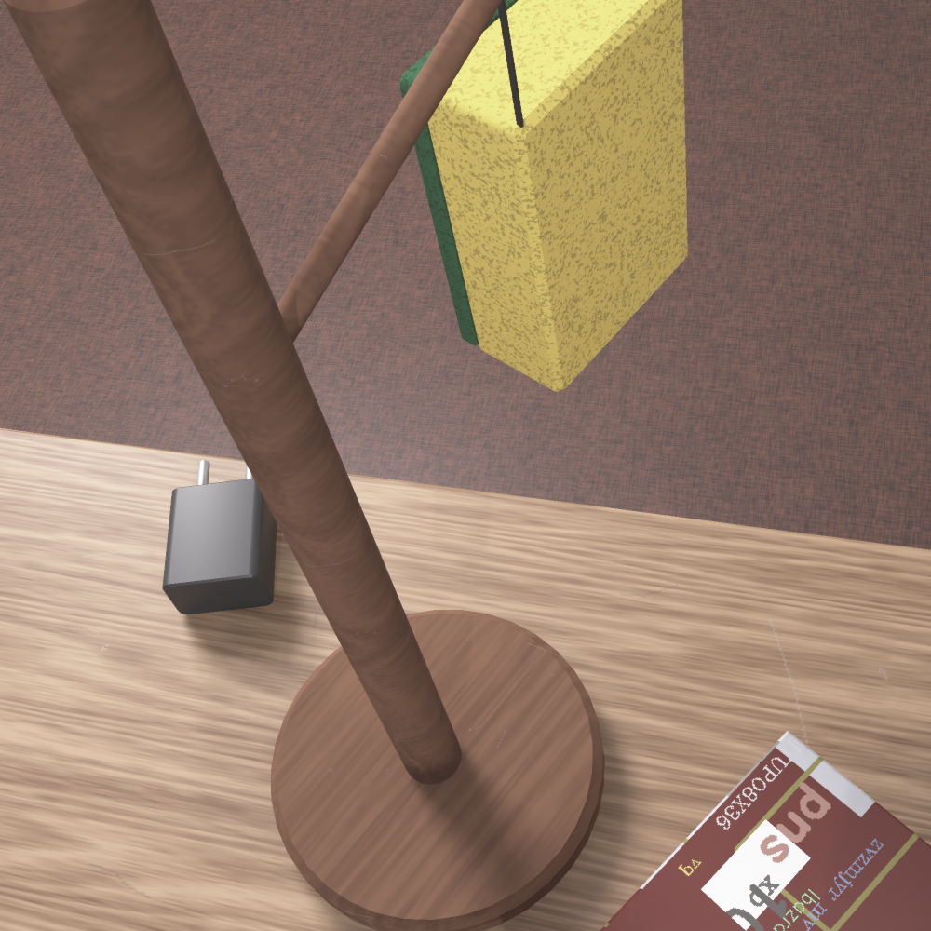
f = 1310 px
I need to know which is nearer the camera, the sponge near (561,180) or the plug near (220,546). Return JSON.
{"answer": "sponge"}

For this image, determine the depth of the spot at pixel (495,168). (in cm) No need to be exact. Return JSON.
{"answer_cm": 30}

Taking 20 cm as the threshold, is the spot at pixel (746,930) beyond it from the camera? Return JSON.
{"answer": true}

Depth estimate for the spot at pixel (223,182), please. (in cm) No need to be exact. Return JSON.
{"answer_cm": 22}

